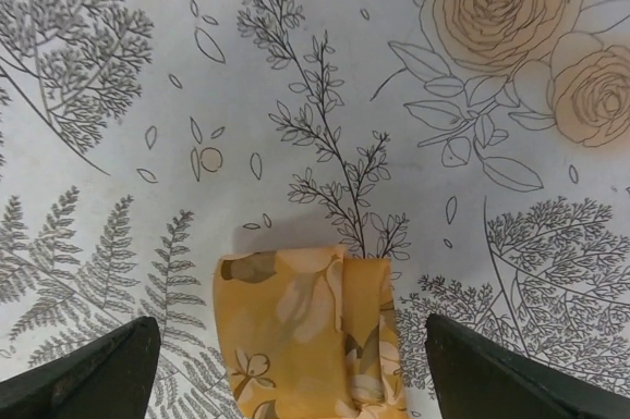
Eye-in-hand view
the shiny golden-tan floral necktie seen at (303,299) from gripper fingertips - 22 millimeters
